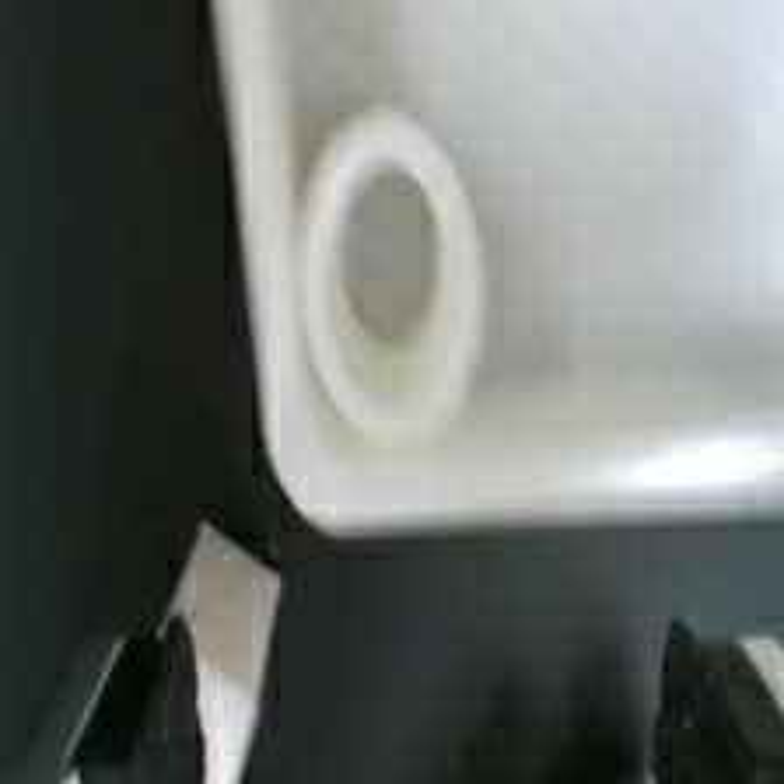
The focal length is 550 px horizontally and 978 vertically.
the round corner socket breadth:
1.5in
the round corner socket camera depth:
5.2in
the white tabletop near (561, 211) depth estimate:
5.2in
